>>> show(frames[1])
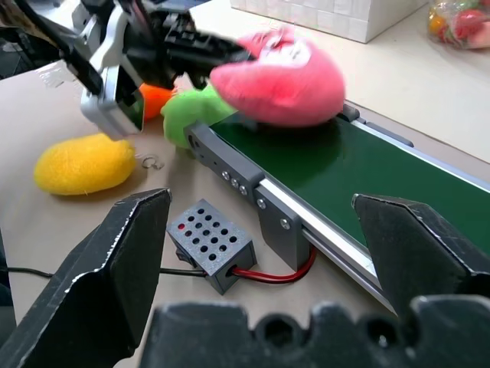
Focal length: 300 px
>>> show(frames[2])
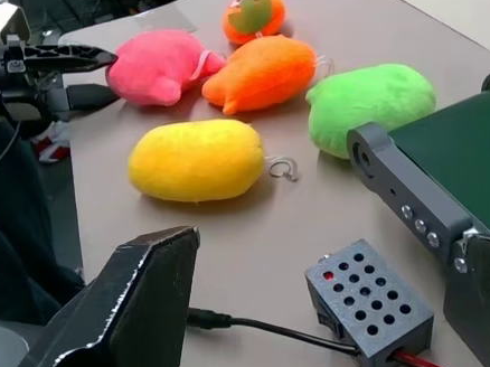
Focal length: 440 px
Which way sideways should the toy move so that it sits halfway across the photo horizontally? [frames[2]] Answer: Left.
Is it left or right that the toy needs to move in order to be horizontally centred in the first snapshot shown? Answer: Right.
